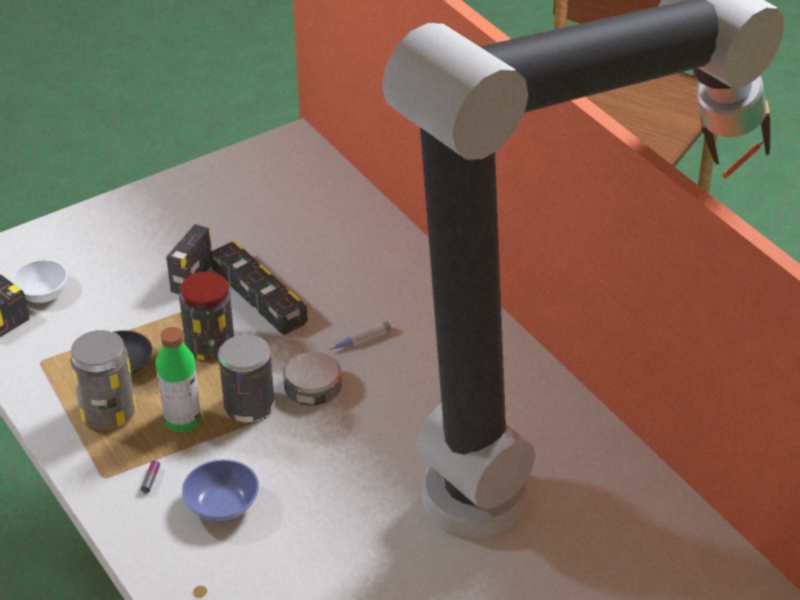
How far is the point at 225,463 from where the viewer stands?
2.361 m

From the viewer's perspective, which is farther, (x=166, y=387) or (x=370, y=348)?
(x=370, y=348)

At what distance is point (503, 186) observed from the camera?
2.492m

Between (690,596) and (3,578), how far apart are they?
154.9 cm

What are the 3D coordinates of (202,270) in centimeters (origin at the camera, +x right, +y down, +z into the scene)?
(-31.0, -4.6, 269.3)

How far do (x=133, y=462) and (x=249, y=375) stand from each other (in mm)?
204

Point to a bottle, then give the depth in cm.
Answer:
(177, 382), 238.0 cm

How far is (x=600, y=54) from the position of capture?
76.26 inches

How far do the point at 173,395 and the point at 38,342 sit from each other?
1.005 feet

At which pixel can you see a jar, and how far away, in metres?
(102, 379), 2.377 metres

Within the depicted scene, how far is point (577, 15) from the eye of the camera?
375.3 centimetres

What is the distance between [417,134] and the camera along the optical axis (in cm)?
266.3

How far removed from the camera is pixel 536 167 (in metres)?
2.391

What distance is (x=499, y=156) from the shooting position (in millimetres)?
2468

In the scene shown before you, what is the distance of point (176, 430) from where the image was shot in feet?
8.020

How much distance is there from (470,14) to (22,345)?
83.6 cm

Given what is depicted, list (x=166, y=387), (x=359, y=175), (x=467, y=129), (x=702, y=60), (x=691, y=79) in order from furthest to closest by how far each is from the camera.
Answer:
(x=691, y=79) > (x=359, y=175) > (x=166, y=387) > (x=702, y=60) > (x=467, y=129)

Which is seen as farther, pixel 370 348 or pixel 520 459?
pixel 370 348

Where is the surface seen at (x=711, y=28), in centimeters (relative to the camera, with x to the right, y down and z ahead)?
(37.3, -32.5, 205.0)
